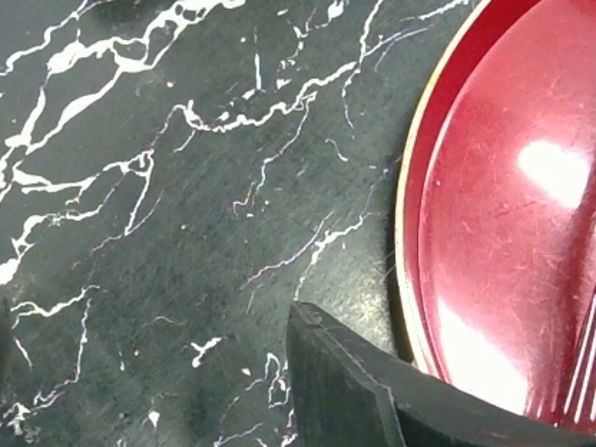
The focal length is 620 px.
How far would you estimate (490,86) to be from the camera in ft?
0.904

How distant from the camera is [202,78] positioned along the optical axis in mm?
289

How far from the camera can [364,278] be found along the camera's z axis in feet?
0.855

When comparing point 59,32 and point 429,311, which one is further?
point 59,32

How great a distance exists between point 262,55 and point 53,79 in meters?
0.104

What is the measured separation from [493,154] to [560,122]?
0.029 metres

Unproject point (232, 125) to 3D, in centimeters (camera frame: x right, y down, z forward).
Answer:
(-3.0, -4.4, 28.2)

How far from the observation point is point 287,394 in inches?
9.84

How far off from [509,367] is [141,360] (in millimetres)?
143

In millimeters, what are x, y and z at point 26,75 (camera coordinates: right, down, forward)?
(-136, -75, 296)

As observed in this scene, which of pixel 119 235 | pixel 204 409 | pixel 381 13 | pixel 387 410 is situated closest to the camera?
pixel 387 410

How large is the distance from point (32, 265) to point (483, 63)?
0.214 metres

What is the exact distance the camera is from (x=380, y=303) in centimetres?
25.7

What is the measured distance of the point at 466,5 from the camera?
11.42 inches

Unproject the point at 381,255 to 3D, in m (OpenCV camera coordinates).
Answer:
(0.032, 0.013, 0.263)

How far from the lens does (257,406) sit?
0.249 metres

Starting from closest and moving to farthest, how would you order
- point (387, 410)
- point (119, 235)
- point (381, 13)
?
point (387, 410)
point (119, 235)
point (381, 13)

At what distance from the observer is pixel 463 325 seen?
0.251 metres

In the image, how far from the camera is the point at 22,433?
25.0 centimetres

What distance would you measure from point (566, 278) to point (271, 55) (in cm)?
15.2

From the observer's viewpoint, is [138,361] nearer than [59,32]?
Yes

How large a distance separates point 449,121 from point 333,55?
0.059 m

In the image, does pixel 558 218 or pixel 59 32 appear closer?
pixel 558 218
